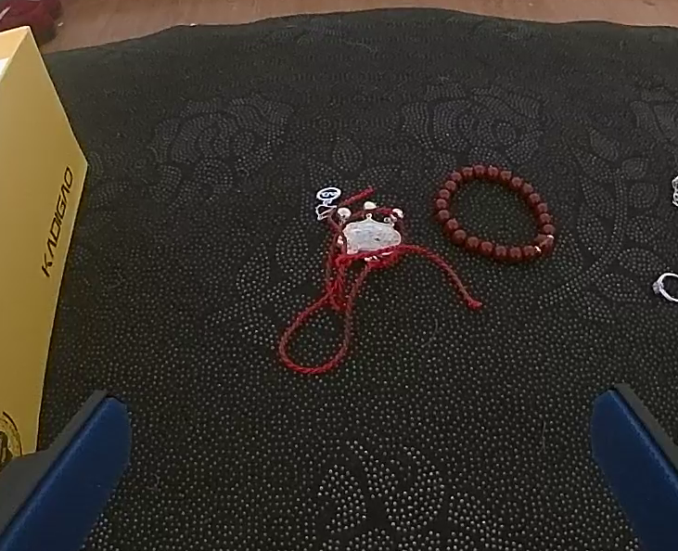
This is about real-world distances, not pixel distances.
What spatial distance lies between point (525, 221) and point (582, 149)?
7.6cm

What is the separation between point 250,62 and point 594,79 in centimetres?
25.2

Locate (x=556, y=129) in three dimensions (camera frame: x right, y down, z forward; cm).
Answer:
(14.0, -9.2, 33.8)

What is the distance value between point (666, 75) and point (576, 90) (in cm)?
9.2

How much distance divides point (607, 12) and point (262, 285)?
53.82 inches

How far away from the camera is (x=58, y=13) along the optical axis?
1312 mm

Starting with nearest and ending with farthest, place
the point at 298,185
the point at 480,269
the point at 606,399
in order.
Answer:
the point at 606,399 → the point at 480,269 → the point at 298,185

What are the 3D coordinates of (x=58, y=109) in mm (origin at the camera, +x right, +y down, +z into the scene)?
(-161, -92, 287)

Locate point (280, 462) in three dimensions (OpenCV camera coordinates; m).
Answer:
(-0.025, 0.079, 0.231)

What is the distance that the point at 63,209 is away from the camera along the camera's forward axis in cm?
29.2

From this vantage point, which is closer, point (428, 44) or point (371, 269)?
point (371, 269)

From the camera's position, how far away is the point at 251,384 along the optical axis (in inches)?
9.93

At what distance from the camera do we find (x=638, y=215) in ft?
0.97

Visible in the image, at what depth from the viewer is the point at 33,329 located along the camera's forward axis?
247mm

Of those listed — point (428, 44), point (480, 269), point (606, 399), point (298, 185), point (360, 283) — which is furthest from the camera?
point (428, 44)

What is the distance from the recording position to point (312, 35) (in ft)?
1.34

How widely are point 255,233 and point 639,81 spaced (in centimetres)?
30.4

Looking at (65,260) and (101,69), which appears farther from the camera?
(101,69)

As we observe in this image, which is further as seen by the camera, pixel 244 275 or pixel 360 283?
pixel 244 275

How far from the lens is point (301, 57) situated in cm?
38.9

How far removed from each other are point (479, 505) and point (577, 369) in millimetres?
79

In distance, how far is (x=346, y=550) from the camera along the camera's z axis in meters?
0.21

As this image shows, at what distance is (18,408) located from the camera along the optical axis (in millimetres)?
220
